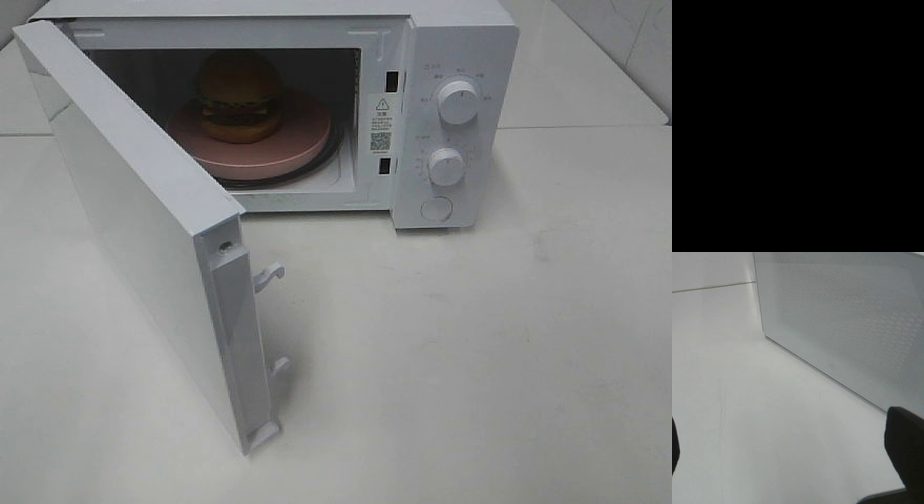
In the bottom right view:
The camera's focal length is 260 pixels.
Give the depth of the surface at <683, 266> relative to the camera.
about 737 millimeters
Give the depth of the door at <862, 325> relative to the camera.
about 339 millimeters
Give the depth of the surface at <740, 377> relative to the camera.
about 474 millimeters
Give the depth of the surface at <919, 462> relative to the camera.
about 101 millimeters
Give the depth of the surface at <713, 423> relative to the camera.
about 414 millimeters
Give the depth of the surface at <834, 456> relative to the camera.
about 384 millimeters
